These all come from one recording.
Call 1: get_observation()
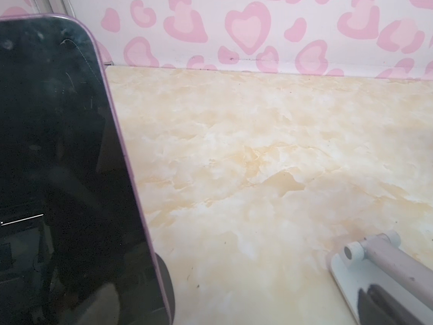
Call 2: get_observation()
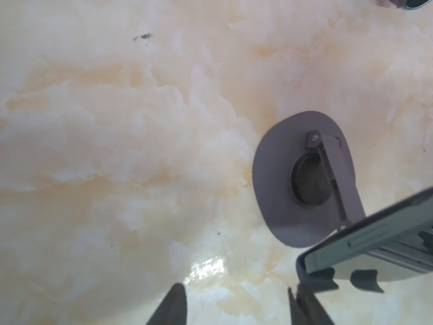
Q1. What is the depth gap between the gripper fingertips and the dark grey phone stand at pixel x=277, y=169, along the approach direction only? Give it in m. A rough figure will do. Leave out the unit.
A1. 0.08

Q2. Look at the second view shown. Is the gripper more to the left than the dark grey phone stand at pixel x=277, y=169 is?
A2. yes

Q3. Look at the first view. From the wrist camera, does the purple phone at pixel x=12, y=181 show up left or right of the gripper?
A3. left

